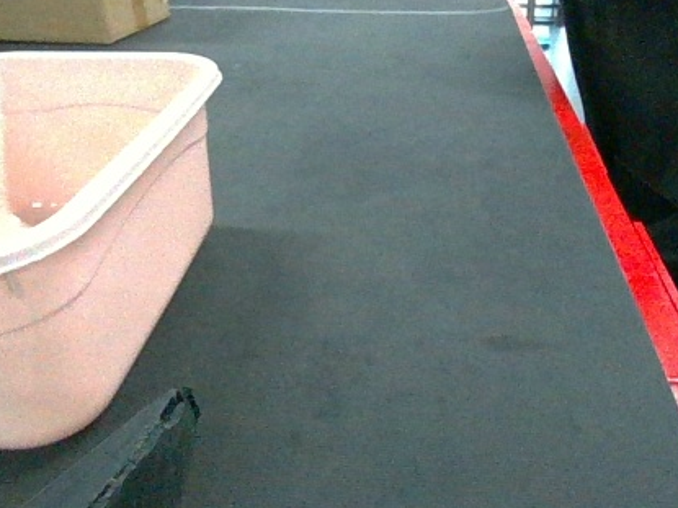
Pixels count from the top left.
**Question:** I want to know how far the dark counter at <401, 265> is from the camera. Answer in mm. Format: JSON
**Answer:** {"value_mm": 540}

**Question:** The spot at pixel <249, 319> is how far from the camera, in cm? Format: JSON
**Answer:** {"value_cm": 48.1}

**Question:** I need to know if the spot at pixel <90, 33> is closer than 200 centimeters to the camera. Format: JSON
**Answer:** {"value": true}

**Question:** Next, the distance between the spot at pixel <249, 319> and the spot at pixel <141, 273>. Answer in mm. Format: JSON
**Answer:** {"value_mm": 91}

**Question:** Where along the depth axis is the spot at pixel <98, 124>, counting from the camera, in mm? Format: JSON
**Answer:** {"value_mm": 574}

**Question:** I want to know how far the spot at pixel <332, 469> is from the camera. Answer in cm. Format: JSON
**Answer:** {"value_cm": 36.2}

